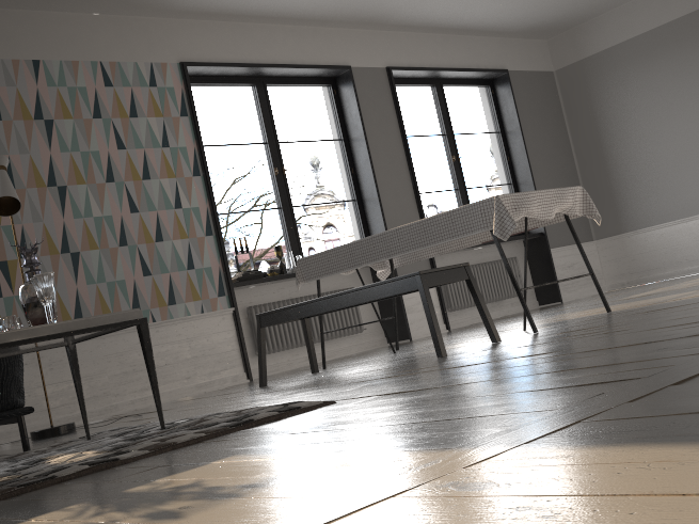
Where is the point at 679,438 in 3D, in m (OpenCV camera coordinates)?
(0.48, 0.25, 1.36)

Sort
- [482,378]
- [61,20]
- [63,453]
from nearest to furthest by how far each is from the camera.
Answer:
[482,378] → [63,453] → [61,20]

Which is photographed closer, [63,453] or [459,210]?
[63,453]

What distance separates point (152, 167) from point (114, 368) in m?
1.59

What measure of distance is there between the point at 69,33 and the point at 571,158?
5.96 metres

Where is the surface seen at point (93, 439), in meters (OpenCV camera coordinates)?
(-1.14, 0.79, 4.24)

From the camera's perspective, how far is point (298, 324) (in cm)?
813

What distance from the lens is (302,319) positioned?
625 centimetres

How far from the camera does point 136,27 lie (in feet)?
24.4

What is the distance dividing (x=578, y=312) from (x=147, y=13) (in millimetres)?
4042

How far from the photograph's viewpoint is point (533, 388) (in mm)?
2423

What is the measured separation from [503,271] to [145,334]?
22.2ft

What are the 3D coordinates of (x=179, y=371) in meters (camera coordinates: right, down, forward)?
(-1.27, 0.82, 7.12)

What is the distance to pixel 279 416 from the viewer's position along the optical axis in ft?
10.7

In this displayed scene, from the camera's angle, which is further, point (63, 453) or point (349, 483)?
point (63, 453)

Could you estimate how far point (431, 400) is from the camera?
8.87 feet

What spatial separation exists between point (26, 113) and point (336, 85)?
3.15 m

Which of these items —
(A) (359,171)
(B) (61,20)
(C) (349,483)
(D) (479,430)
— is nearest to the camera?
(C) (349,483)

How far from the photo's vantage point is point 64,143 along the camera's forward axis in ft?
22.6

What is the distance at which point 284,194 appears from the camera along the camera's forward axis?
8.32 metres

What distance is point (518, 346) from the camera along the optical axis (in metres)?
4.34

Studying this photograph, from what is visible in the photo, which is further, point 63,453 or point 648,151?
point 648,151

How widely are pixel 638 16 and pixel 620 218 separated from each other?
2188 millimetres
